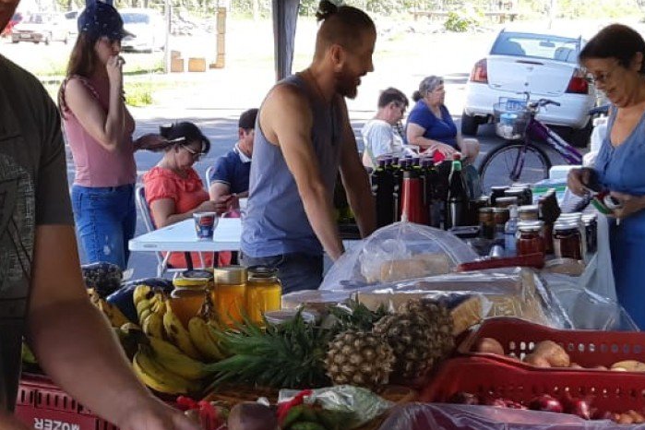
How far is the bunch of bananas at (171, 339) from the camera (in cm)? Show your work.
Opposite edges: (169, 293), (169, 395)
Real size ≈ 28.0 cm
Size in the image = 395 - 293 = 102 px
Focal length ≈ 1390 px
Distance from the camera = focal length · real size / size in the image = 1390 · 28.0 / 102 = 381.6 cm
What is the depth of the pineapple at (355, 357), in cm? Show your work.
Opposite edges: (324, 361), (396, 361)
Real size ≈ 17.4 cm
Size in the image = 396 - 324 = 72 px
Distance from the camera = focal length · real size / size in the image = 1390 · 17.4 / 72 = 335.9 cm
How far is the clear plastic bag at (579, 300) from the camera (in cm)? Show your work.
Opposite edges: (537, 273), (633, 329)
Real size ≈ 37.7 cm
Size in the image = √((633 - 537)² + (329 - 273)²) = 111 px
Distance from the camera = focal length · real size / size in the image = 1390 · 37.7 / 111 = 472.1 cm
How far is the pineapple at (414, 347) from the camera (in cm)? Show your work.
Opposite edges: (403, 305), (429, 375)
Real size ≈ 18.7 cm
Size in the image = √((429 - 403)² + (375 - 305)²) = 75 px
Distance from the camera = focal length · real size / size in the image = 1390 · 18.7 / 75 = 346.6 cm
